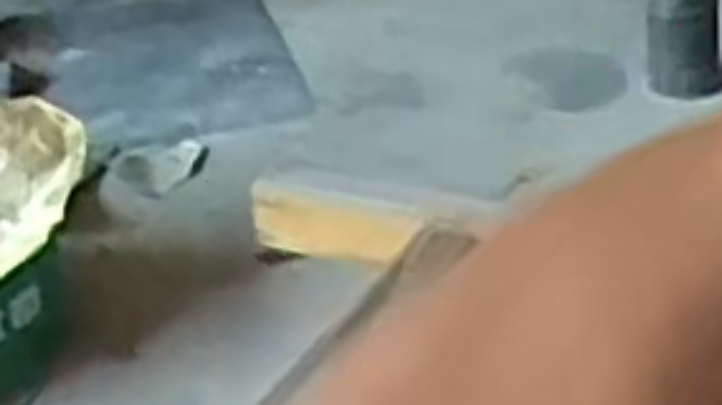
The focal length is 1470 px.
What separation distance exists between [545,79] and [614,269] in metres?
1.188

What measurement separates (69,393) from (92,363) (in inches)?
1.28

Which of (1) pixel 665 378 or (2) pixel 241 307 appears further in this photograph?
(2) pixel 241 307

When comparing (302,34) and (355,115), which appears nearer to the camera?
(355,115)

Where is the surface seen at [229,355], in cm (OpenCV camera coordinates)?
(-10.0, 11.6, 111.1)

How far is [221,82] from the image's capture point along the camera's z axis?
61.29 inches

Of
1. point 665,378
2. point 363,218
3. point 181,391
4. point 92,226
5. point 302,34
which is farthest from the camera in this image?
point 302,34

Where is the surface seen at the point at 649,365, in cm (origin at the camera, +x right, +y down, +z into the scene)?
(5.6, 3.2, 29.1)

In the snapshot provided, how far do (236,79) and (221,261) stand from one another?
0.399 m

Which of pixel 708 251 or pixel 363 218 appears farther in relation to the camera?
pixel 363 218

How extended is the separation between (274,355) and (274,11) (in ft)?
2.392

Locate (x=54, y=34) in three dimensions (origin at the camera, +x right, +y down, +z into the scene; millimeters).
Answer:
(-361, -198, 1709)

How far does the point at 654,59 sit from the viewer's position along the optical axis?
1.410m

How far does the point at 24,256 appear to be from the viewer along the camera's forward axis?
1116mm

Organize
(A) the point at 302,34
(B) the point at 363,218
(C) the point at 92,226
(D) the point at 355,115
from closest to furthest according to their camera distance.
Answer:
(B) the point at 363,218 → (C) the point at 92,226 → (D) the point at 355,115 → (A) the point at 302,34

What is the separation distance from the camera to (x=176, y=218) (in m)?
1.298

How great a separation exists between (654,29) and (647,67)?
0.039m

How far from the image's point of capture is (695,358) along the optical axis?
0.290m

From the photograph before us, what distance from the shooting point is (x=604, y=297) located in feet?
0.970

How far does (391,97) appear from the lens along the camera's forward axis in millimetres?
1504

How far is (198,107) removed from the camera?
1.528m

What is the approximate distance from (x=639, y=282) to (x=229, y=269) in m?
0.904

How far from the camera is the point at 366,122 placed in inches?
57.89
